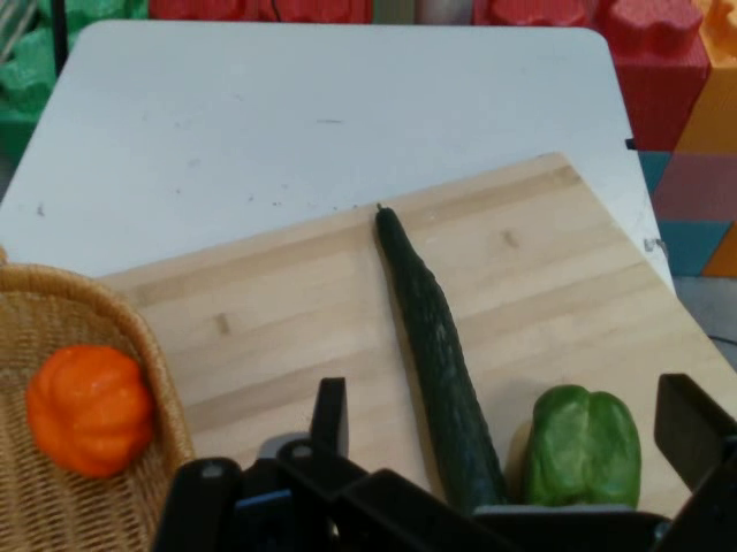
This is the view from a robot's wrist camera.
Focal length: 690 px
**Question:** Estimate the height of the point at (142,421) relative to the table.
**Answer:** ~2.6 inches

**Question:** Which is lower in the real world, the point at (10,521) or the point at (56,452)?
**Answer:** the point at (10,521)

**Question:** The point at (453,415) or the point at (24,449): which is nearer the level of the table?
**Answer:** the point at (24,449)

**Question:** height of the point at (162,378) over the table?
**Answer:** ~3.4 inches

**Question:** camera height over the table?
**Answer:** ~18.1 inches

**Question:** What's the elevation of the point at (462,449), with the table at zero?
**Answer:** ~1.8 inches

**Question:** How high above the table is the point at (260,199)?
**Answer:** ~0.0 inches

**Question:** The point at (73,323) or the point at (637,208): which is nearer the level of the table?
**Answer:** the point at (637,208)

